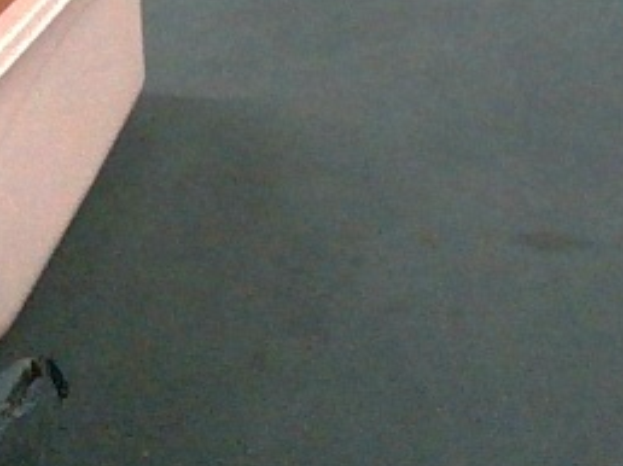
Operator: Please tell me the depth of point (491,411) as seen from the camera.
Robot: 15.5 in
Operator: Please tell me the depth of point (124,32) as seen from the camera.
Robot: 20.6 in
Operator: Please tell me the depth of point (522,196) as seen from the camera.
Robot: 20.5 in
